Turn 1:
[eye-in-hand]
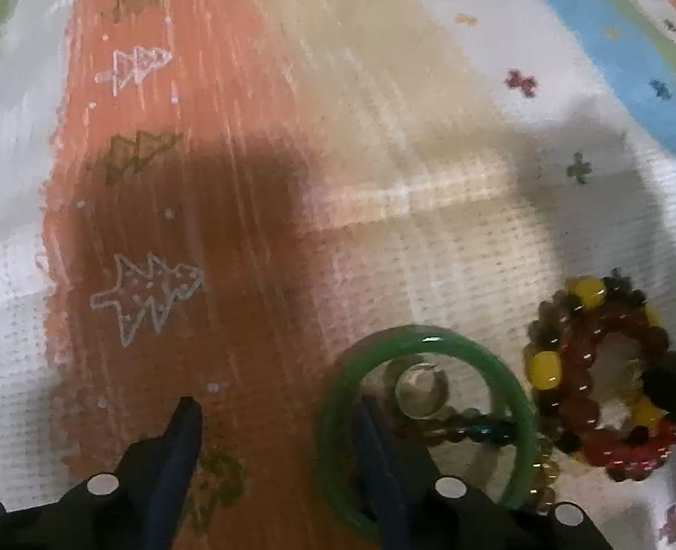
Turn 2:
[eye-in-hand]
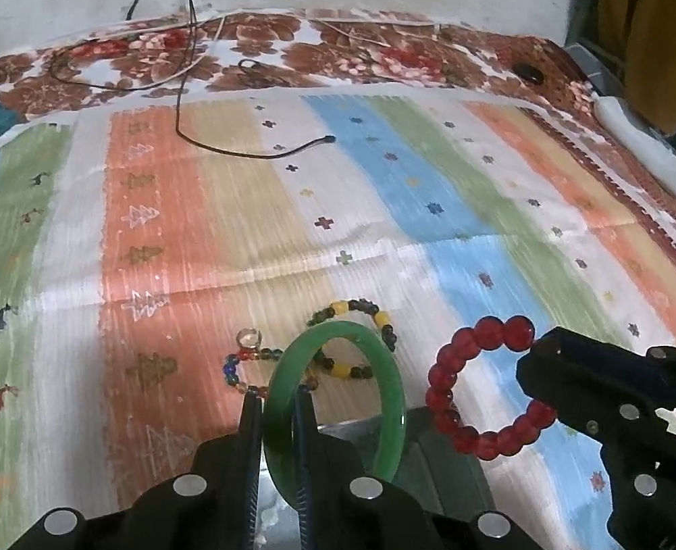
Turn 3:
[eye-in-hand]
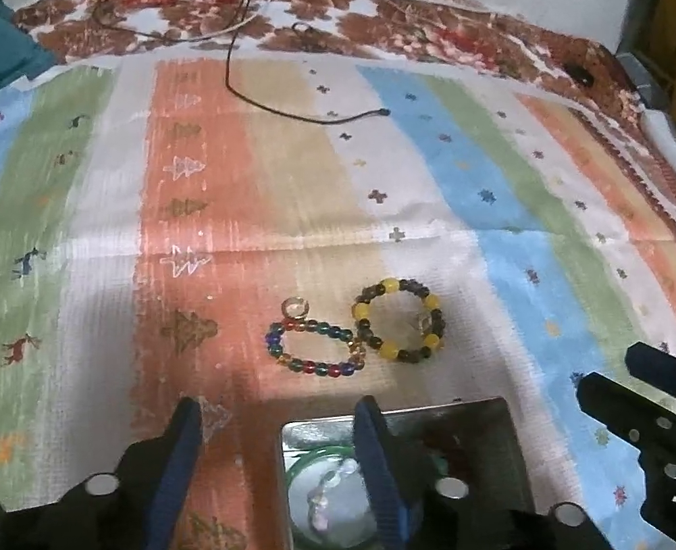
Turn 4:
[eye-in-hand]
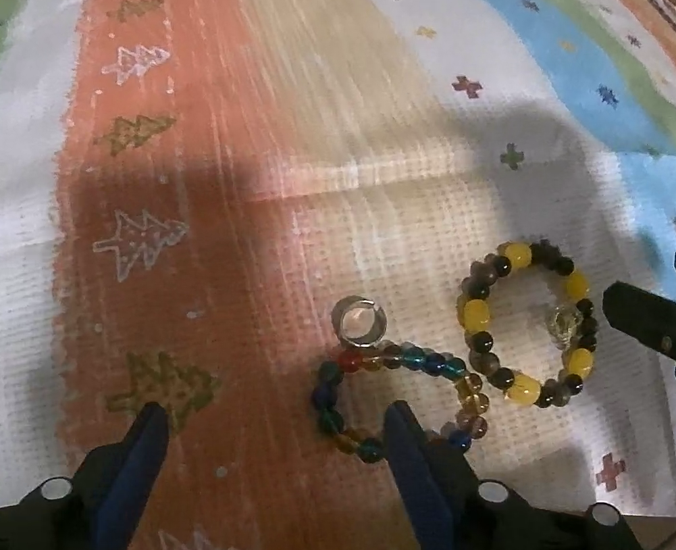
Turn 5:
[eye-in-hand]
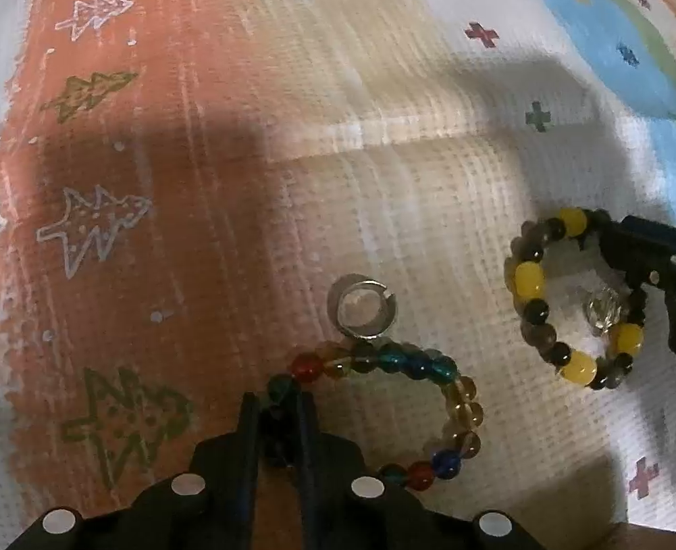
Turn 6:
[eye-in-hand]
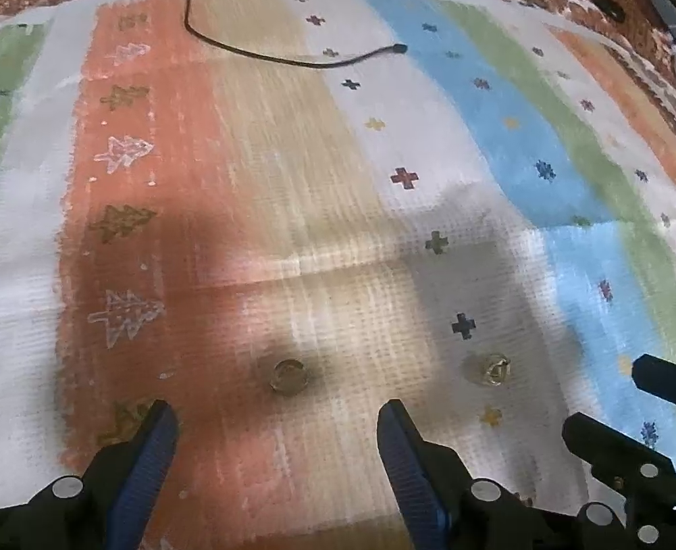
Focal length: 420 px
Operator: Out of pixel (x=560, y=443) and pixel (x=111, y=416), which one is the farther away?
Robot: pixel (x=560, y=443)
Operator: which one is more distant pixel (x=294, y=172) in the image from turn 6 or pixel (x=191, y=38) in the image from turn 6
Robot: pixel (x=191, y=38) in the image from turn 6
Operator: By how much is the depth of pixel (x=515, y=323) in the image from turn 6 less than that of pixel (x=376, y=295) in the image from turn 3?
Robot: 3.8 inches
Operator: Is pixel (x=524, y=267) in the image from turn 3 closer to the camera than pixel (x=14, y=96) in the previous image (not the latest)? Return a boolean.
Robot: false
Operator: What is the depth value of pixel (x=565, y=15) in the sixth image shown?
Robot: ~24.3 inches
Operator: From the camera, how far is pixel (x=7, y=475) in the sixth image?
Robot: ~5.7 inches
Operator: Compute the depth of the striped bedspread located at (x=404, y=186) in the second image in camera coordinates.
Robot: ~20.4 inches
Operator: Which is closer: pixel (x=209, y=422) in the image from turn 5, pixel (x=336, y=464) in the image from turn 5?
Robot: pixel (x=336, y=464) in the image from turn 5
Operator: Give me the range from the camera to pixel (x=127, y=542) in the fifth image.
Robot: ~2.0 inches
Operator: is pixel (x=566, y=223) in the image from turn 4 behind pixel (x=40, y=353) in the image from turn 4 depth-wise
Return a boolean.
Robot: true
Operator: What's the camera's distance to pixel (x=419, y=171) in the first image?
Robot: ~6.4 inches
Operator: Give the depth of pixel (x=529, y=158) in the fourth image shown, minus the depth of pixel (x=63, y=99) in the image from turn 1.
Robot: 1.9 inches
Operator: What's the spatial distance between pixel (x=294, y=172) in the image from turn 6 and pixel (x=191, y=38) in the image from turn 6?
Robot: ~8.0 inches
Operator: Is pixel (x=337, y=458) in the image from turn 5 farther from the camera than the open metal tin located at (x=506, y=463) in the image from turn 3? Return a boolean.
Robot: false
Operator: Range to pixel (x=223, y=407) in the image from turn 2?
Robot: ~11.2 inches
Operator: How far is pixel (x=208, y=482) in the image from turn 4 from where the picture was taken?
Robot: ~5.1 inches
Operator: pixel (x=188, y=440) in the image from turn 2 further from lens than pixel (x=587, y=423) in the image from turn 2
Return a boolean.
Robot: true
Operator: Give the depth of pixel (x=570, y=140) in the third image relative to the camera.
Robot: ~26.7 inches
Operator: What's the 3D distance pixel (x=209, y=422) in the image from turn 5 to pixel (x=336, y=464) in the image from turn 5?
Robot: ~1.8 inches
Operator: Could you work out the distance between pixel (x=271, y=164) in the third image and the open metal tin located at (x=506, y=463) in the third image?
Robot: ~14.0 inches
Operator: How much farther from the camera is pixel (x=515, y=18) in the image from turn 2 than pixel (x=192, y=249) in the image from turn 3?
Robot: 28.0 inches
